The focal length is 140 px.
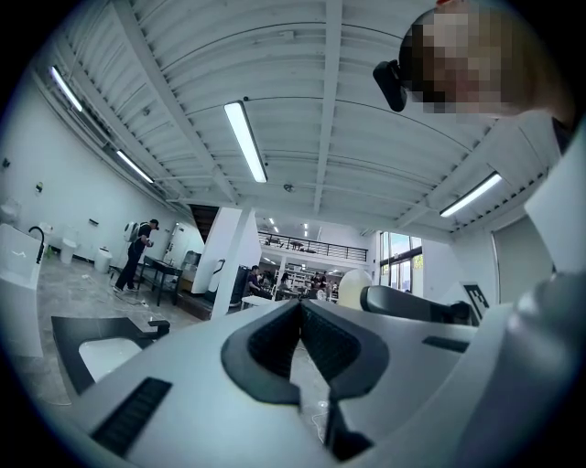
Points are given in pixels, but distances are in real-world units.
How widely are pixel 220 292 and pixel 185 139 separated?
8.856 ft

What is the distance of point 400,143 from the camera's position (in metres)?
1.227

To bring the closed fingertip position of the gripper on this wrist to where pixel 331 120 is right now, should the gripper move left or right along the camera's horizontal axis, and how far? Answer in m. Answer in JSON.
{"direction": "right", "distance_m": 0.346}

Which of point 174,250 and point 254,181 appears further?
point 174,250

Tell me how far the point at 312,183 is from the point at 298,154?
1.606 feet

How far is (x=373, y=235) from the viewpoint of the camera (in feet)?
17.659

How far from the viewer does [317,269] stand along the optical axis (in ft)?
17.877

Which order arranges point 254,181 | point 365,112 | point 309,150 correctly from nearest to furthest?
point 365,112
point 309,150
point 254,181

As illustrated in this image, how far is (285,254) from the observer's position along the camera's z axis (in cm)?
531.2

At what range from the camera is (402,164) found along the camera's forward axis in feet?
4.816

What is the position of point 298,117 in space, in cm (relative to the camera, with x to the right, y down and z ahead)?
(3.2, -128.0, 126.0)

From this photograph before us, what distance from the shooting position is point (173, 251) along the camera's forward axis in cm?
380.3

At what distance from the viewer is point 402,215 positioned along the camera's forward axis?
2.537m

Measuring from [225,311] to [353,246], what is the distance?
4.875 meters

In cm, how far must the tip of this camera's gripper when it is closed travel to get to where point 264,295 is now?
349.7

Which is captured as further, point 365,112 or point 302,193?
point 302,193

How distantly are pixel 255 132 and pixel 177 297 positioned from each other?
352.9 centimetres

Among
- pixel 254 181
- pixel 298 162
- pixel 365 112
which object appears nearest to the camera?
pixel 365 112

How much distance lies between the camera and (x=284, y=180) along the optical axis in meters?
2.360

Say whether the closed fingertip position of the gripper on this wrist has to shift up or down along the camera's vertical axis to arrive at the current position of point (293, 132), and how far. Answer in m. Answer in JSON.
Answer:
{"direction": "up", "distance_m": 1.276}

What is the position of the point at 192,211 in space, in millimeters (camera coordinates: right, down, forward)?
(-3230, -686, 3761)

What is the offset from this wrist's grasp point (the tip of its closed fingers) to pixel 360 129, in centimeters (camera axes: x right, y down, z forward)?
(71.3, -121.0, 112.6)

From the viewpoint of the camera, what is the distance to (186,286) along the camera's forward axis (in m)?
2.665

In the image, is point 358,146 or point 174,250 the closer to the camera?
point 358,146

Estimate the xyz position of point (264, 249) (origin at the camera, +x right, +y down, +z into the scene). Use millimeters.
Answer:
(-1227, 666, 5374)

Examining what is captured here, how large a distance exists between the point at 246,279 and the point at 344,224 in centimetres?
277.2

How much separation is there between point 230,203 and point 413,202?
3.880 meters
